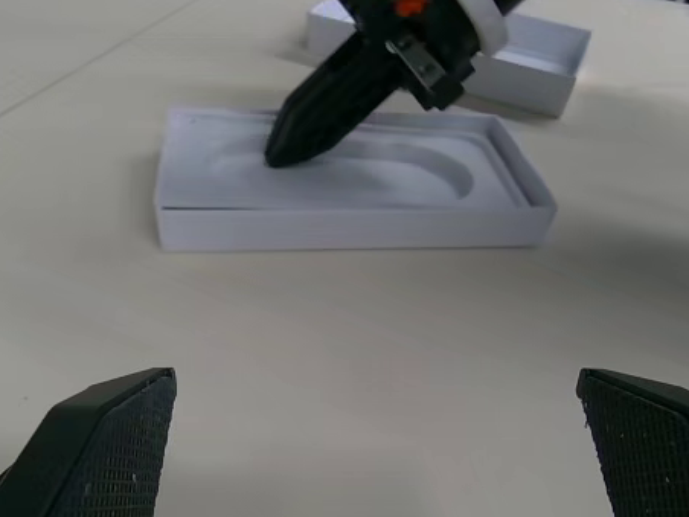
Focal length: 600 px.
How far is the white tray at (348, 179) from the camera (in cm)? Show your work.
Physical size: about 17.9 cm
Edge pixels: (159, 179), (540, 179)
Apparent size = 540 - 159 = 381 px
Distance from the camera = focal length * physical size / apparent size = 600 * 17.9 / 381 = 28.2 cm
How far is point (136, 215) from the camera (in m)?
0.256
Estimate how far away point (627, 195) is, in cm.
31.1
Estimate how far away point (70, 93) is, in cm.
32.8
